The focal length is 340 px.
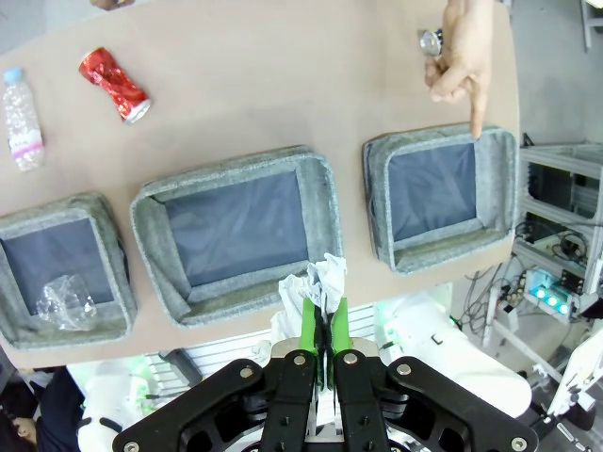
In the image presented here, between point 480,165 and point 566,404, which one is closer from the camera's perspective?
point 480,165

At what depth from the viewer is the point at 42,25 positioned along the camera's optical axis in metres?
0.355

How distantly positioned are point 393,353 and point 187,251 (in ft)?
2.064

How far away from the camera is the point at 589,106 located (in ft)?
5.865

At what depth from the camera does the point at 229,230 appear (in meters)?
0.541

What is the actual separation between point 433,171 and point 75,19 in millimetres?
672

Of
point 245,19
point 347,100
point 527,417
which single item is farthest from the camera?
point 527,417

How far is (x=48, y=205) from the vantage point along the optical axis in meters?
0.437

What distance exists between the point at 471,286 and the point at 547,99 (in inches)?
51.79

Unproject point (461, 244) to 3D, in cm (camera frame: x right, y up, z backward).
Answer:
(29.8, -2.5, -61.1)

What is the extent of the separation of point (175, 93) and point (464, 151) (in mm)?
518

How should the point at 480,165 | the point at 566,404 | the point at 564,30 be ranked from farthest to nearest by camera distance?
the point at 564,30
the point at 566,404
the point at 480,165

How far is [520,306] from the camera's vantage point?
2.157 metres

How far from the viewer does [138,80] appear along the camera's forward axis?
436 millimetres

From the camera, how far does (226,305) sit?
1.756 feet

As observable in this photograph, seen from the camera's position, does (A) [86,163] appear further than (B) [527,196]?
No

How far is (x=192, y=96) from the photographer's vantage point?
46.5 cm

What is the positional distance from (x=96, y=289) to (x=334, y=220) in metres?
0.424

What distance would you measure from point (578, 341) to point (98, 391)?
13.287ft

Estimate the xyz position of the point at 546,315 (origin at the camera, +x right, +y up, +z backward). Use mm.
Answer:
(2032, -714, -2317)

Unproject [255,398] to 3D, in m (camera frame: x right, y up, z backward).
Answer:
(-0.016, -0.053, -0.099)

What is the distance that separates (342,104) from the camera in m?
0.524

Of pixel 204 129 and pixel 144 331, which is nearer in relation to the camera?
pixel 204 129
